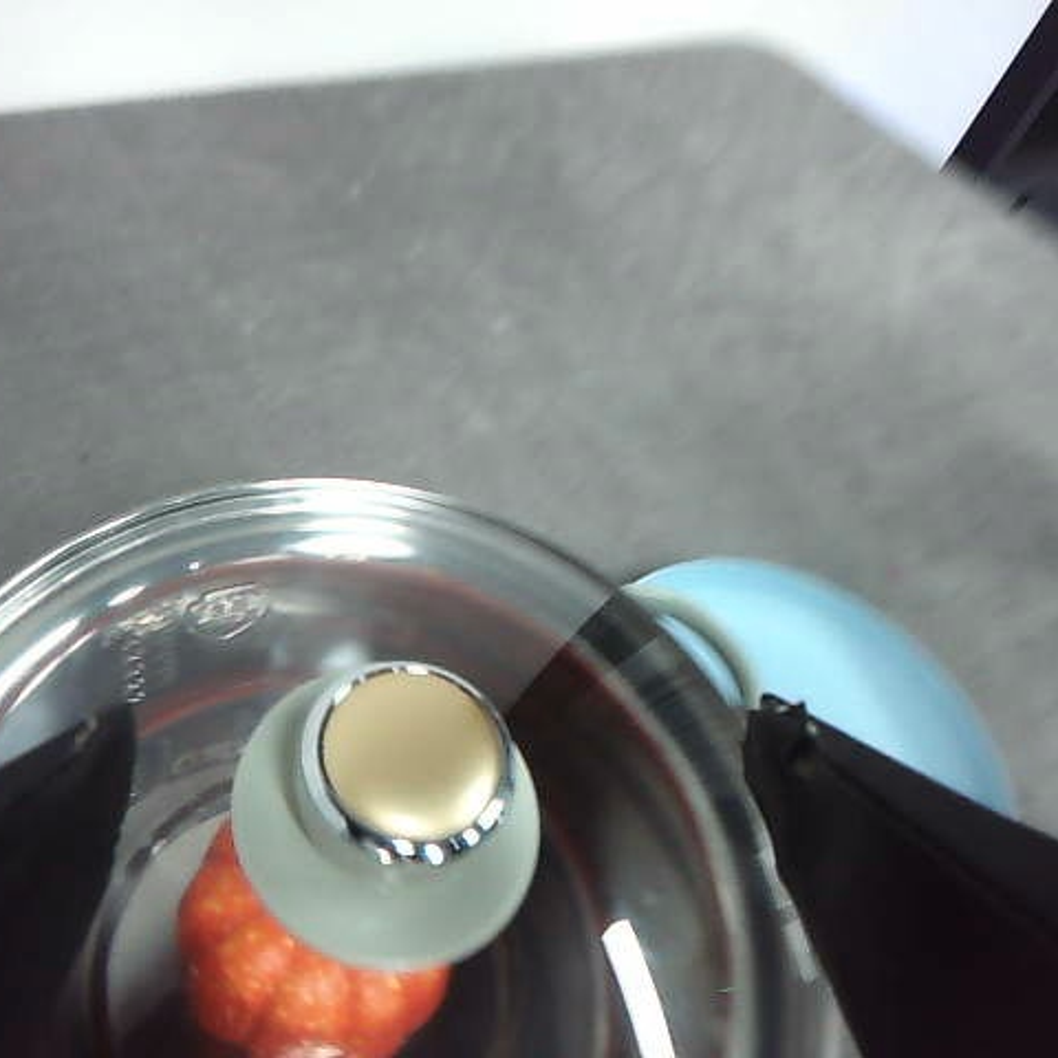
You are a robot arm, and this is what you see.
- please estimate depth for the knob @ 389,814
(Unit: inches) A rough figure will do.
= 8
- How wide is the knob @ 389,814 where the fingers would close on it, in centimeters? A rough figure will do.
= 4
